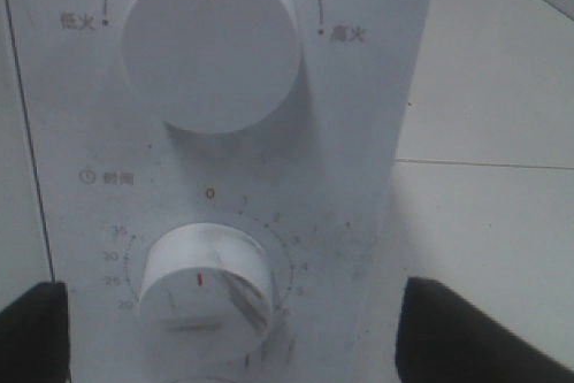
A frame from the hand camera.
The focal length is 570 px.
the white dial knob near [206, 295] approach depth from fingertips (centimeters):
2.8
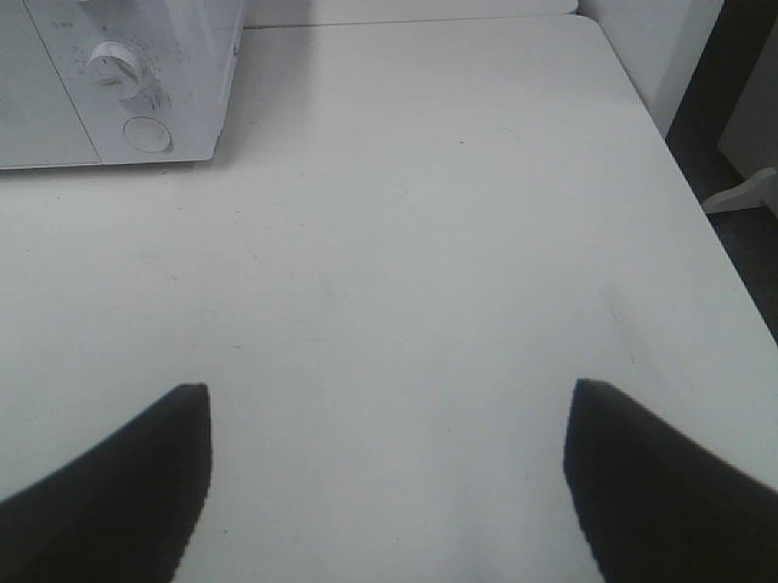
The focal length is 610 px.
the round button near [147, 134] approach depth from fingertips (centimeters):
39.9
